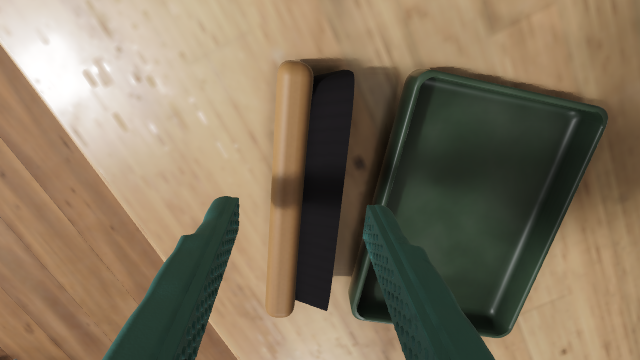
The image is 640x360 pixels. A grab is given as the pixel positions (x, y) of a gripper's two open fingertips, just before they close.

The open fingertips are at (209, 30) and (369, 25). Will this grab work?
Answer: No

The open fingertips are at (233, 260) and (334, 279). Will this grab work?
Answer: No

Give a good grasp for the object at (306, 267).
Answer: [[255, 184], [354, 190]]

